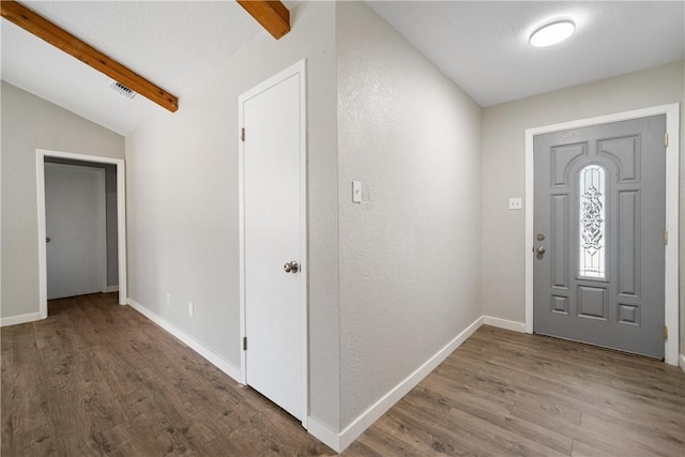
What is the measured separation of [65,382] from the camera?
7.05ft

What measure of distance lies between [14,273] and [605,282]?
659 centimetres

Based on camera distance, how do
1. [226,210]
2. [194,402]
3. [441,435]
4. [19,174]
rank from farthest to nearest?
[19,174], [226,210], [194,402], [441,435]

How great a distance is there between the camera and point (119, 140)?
13.5ft

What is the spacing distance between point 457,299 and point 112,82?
4.12 meters

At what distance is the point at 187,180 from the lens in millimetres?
2750

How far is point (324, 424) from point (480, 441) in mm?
856

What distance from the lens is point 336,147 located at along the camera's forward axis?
4.78 feet

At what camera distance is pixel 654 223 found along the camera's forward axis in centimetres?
235

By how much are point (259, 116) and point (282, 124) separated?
28cm

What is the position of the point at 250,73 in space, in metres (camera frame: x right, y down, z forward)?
(-0.66, -1.12, 2.00)

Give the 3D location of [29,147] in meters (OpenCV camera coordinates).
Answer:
(-3.97, -1.03, 3.51)

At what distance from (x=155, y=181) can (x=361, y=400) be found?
3.35 meters

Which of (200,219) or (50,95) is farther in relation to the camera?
(50,95)

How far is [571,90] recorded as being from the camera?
268 centimetres

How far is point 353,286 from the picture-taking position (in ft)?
5.11

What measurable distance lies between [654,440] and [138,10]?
4.13m

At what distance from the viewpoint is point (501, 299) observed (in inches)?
122

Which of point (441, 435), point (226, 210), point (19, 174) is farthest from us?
point (19, 174)

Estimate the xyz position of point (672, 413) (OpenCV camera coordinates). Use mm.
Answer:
(2034, 1141, 1704)

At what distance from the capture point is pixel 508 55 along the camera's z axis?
2.17 meters

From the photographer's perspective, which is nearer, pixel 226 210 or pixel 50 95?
pixel 226 210

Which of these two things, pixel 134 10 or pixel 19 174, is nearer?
pixel 134 10
